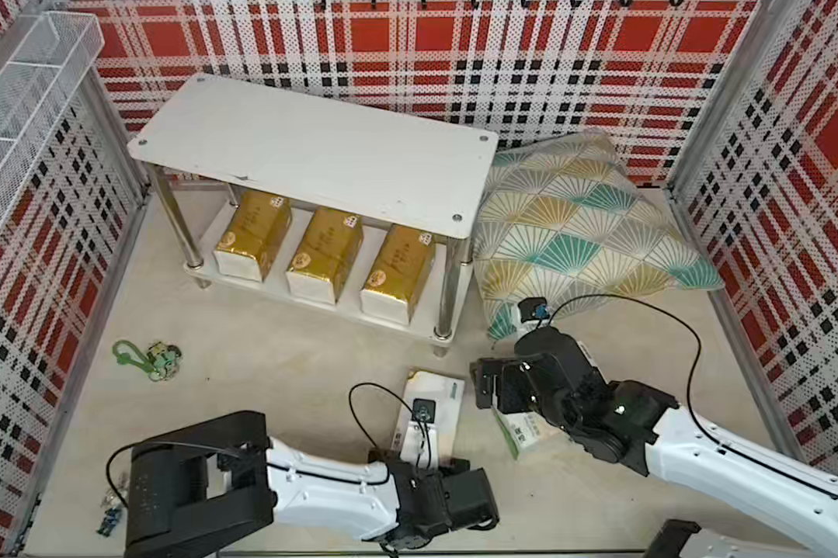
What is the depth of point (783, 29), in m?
0.955
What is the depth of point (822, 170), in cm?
87.0
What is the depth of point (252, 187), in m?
0.772
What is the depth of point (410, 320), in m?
0.932
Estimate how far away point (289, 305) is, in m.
0.975
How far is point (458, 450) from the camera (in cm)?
86.3
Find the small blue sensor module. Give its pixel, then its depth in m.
(113, 499), 0.479 m
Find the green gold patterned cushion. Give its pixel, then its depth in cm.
(564, 220), 95.3 cm
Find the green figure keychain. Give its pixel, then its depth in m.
(161, 362), 0.954 m
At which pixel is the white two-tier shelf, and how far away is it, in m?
(364, 215), 0.743 m
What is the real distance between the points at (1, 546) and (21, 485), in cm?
8.4
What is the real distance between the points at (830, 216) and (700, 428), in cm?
53.5
